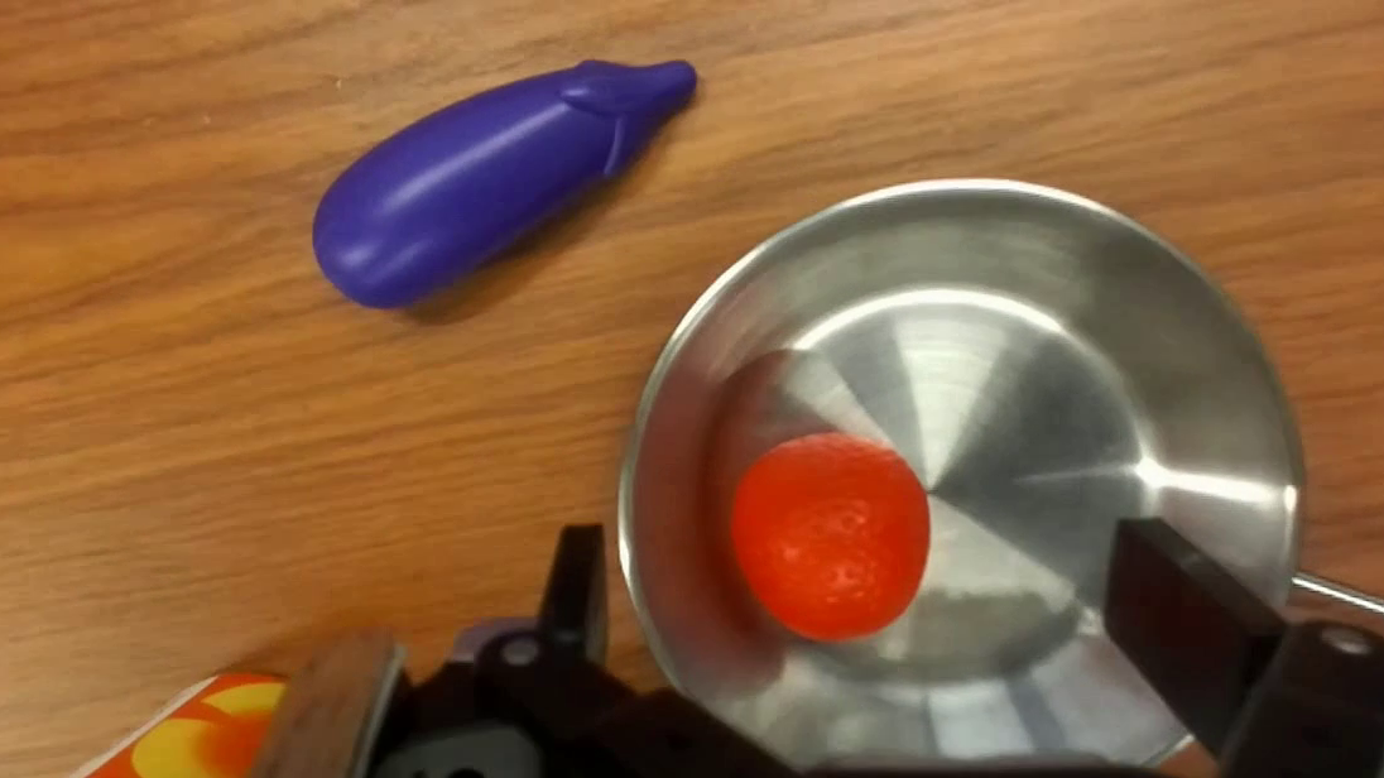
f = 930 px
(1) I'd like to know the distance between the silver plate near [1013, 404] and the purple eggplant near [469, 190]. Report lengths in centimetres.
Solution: 13.1 cm.
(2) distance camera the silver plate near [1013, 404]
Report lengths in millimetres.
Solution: 217 mm.
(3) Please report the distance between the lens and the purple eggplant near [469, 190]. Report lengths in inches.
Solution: 7.7 in.
